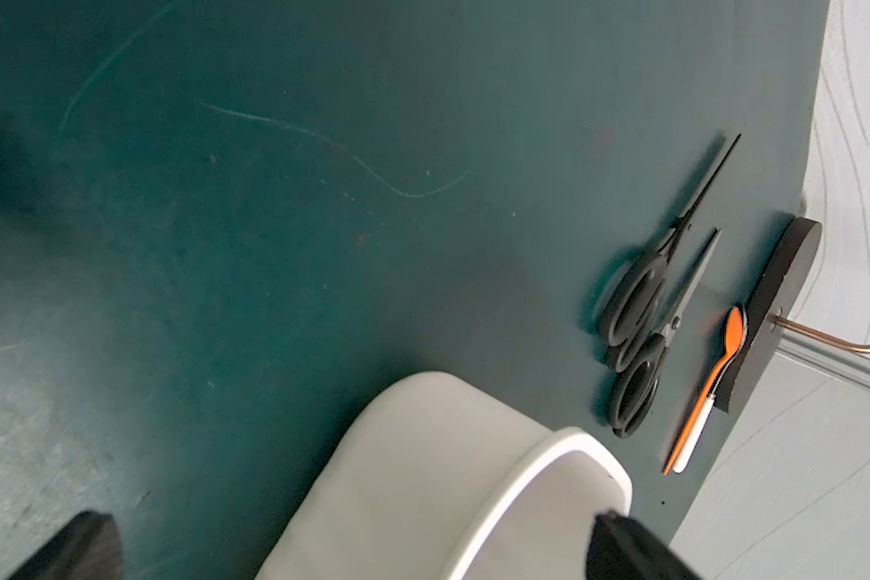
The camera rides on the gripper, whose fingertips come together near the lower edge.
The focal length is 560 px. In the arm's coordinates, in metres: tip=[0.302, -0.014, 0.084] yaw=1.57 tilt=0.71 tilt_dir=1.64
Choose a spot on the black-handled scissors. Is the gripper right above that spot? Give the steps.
Black-handled scissors: at (638, 375)
Where the gripper would land: (174, 345)
Gap right in the image ≈ 0.324 m
Gap up in the image ≈ -0.168 m
Image right, in the arm's axes = (cos(yaw), sin(yaw)) = (cos(1.57), sin(1.57)) = (0.001, 1.000)
Image up, in the arm's axes = (-sin(yaw), cos(yaw)) = (-1.000, 0.001)
Move = gap right × image right + gap up × image up = 0.324 × (0.001, 1.000) + (-0.168) × (-1.000, 0.001) = (0.168, 0.324) m
Goal = tip + move = (0.302, -0.014) + (0.168, 0.324) = (0.470, 0.310) m
Length of the move = √(0.168² + 0.324²) = 0.365 m
Lined up (within 0.02 m)? 0.365 ≥ 0.02, so no
